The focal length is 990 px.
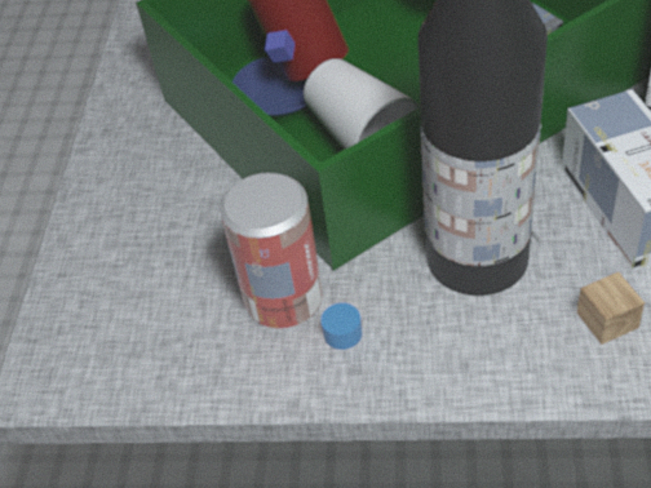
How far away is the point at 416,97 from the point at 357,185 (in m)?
0.220

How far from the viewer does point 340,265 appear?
0.854 m

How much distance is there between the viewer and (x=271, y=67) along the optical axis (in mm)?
1021

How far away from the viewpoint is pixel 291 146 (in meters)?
0.786

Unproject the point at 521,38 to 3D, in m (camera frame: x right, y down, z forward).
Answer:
(0.127, -0.134, 0.643)

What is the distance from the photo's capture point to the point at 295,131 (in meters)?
0.973

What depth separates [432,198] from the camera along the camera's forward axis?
2.507ft

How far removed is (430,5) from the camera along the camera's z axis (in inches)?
42.74

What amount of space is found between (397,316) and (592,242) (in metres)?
0.184

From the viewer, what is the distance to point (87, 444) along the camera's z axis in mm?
1495

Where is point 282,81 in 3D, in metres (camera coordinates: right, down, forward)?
(-0.044, -0.166, 1.018)

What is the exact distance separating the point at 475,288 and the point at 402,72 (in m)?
0.297

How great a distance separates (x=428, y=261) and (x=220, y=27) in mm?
346

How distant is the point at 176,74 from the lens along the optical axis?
946mm
